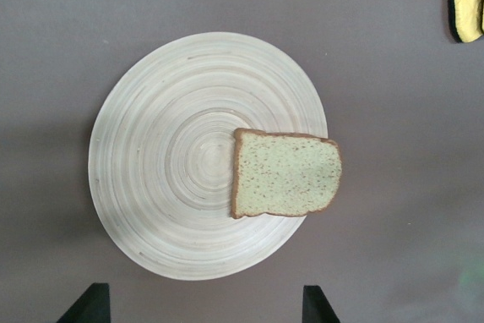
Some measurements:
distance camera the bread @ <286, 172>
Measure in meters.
0.419 meters from the camera.
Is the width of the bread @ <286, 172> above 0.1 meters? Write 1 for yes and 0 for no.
1
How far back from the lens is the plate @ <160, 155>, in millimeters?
Somewhere near 378 millimeters.
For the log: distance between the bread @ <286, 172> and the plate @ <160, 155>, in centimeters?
I'd say 15.9 centimeters.
